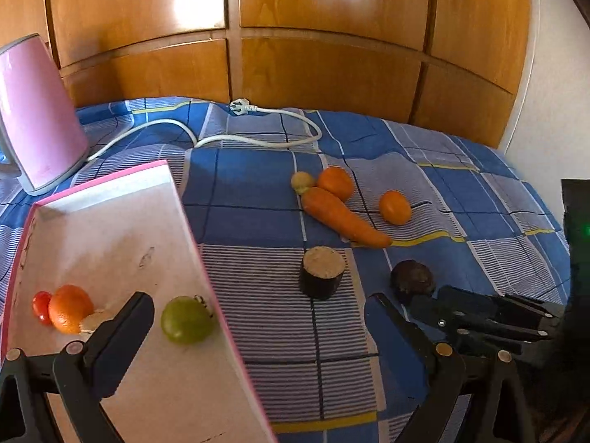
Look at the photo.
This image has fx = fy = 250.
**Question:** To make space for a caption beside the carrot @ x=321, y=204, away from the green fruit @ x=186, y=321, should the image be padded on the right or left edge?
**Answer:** Right.

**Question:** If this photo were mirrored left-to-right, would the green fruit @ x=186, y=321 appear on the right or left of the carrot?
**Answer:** Right.

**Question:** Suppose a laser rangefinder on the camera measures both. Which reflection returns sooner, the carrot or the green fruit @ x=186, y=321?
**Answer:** The green fruit.

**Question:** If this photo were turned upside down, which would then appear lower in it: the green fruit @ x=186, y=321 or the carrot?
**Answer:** The carrot.

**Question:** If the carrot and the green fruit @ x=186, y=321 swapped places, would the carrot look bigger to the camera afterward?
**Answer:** Yes.

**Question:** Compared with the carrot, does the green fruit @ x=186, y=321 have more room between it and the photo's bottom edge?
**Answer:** No.

